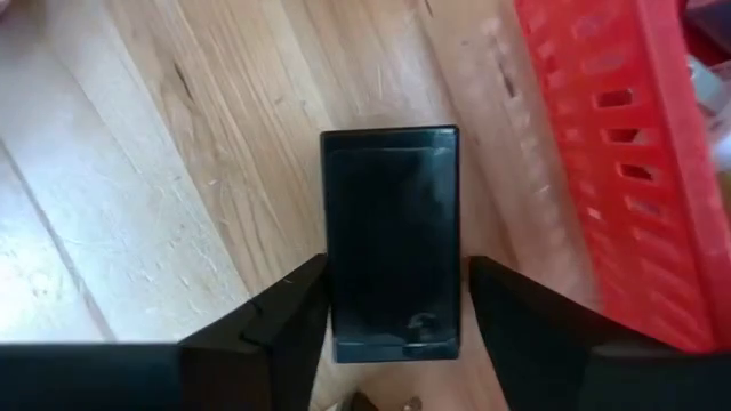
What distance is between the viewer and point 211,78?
4.05 inches

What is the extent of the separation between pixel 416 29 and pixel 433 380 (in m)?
0.105

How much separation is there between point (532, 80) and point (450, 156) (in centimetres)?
3.7

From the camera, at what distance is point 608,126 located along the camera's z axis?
7.0cm

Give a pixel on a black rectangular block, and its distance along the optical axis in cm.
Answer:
(390, 239), 9.4 cm

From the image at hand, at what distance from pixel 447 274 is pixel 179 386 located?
70 mm

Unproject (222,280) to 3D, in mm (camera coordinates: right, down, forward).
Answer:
(-43, 22, 111)

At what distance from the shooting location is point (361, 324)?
9.7cm

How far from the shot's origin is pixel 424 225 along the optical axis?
9.3 cm

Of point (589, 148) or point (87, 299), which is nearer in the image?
point (589, 148)

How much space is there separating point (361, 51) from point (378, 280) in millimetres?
62

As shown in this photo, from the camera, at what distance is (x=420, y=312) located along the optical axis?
0.315ft

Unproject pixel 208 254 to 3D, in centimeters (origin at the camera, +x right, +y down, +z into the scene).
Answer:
(-4.7, 1.4, 11.0)

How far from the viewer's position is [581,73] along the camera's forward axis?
0.073m

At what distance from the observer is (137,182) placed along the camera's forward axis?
0.351ft

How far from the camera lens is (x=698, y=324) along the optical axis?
61 millimetres

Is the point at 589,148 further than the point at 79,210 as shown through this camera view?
No

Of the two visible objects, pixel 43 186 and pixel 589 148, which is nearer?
pixel 589 148
